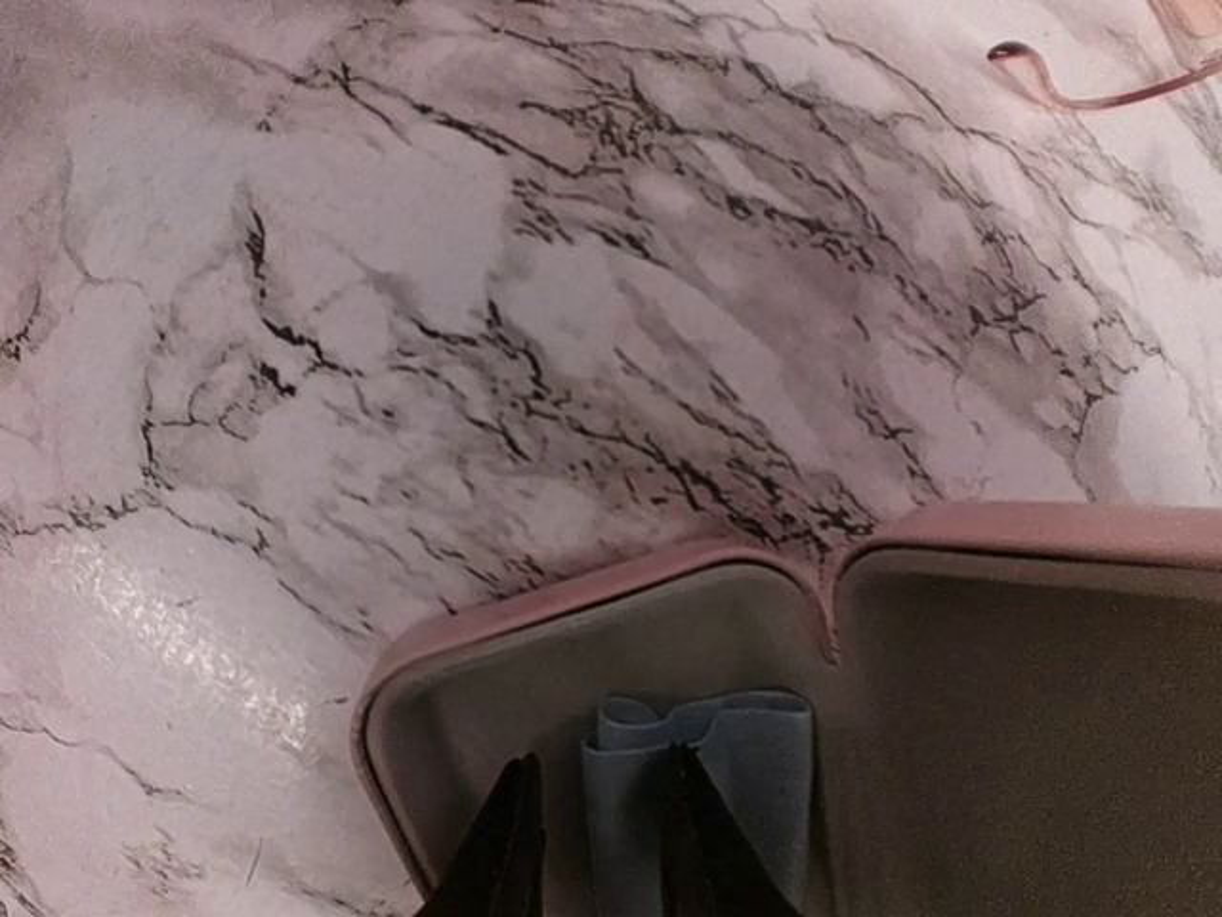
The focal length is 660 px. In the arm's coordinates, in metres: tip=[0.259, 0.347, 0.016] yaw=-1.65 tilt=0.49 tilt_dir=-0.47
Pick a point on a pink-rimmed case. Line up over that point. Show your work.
Pink-rimmed case: pixel (1012, 686)
Where the gripper would land: (602, 788)
Offset right in the picture: about 0.042 m
Offset up in the picture: about 0.023 m
Picture right, in the arm's axes = (cos(yaw), sin(yaw)) = (cos(-1.65), sin(-1.65)) = (-0.079, -0.997)
Picture up, in the arm's axes = (-sin(yaw), cos(yaw)) = (0.997, -0.079)
Move = offset right * picture right + offset up * picture up = 0.042 * (-0.079, -0.997) + 0.023 * (0.997, -0.079) = (0.020, -0.044) m
Goal = tip + move = (0.259, 0.347) + (0.020, -0.044) = (0.279, 0.303) m
Distance to move = sqrt(0.020^2 + (-0.044)^2) = 0.048 m
Lined up already (within 0.02 m)? 0.048 >= 0.02, so no
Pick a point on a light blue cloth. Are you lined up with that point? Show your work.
Light blue cloth: pixel (753, 740)
Where the gripper would land: (602, 788)
Offset right in the picture: about 0.022 m
Offset up in the picture: about 0.008 m
Picture right, in the arm's axes = (cos(yaw), sin(yaw)) = (cos(-1.65), sin(-1.65)) = (-0.079, -0.997)
Picture up, in the arm's axes = (-sin(yaw), cos(yaw)) = (0.997, -0.079)
Move = offset right * picture right + offset up * picture up = 0.022 * (-0.079, -0.997) + 0.008 * (0.997, -0.079) = (0.006, -0.023) m
Goal = tip + move = (0.259, 0.347) + (0.006, -0.023) = (0.265, 0.324) m
Distance to move = sqrt(0.006^2 + (-0.023)^2) = 0.024 m
Lined up (within 0.02 m)? 0.024 >= 0.02, so no
